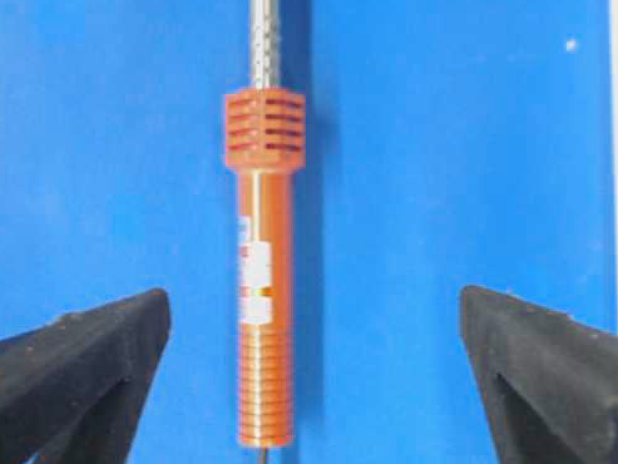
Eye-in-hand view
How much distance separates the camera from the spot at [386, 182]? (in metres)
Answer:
About 0.259 metres
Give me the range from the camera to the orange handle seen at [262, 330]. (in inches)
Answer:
About 9.5 inches
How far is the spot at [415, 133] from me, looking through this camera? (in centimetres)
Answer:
About 25.9 centimetres
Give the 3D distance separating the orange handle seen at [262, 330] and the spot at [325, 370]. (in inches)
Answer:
About 1.1 inches
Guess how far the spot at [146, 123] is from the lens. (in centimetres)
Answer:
About 26.0 centimetres
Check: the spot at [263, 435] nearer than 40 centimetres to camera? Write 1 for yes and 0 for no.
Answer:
1
